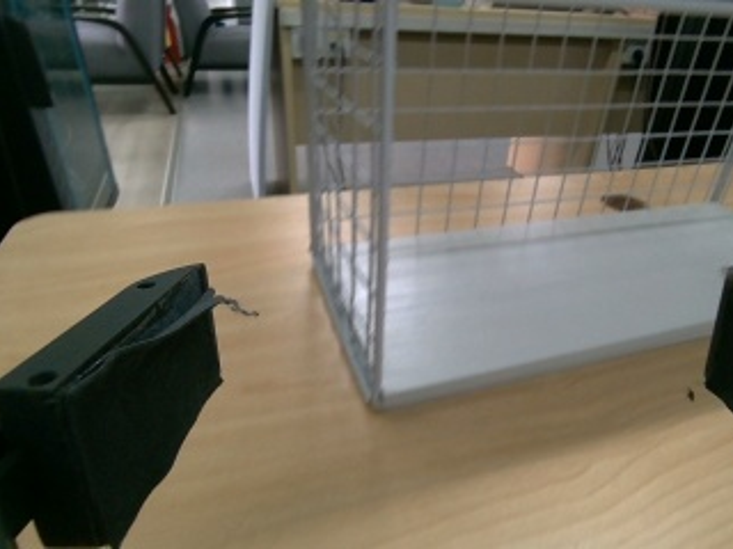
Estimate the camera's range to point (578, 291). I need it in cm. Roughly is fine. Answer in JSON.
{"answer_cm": 33}
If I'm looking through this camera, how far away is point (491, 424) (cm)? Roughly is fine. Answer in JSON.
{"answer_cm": 25}
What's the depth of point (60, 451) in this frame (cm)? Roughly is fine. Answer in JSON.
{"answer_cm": 6}
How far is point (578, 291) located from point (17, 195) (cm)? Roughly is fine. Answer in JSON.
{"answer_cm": 126}
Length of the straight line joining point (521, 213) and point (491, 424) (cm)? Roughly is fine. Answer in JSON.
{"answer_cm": 27}
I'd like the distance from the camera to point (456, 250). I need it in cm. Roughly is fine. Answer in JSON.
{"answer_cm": 37}
